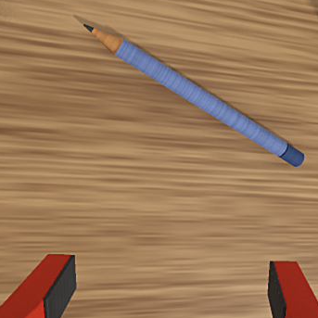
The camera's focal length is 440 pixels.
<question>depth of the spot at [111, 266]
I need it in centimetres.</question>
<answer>The camera is 23.2 cm from the spot at [111, 266].</answer>
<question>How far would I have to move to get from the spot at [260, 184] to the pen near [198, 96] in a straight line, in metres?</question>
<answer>About 0.063 m.</answer>
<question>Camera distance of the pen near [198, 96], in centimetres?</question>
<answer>Somewhere near 22.7 cm.</answer>
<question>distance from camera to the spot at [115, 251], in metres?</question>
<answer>About 0.232 m.</answer>
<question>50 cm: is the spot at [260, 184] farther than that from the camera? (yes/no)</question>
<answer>No.</answer>
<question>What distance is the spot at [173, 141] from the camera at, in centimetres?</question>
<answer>That's 23.5 cm.</answer>
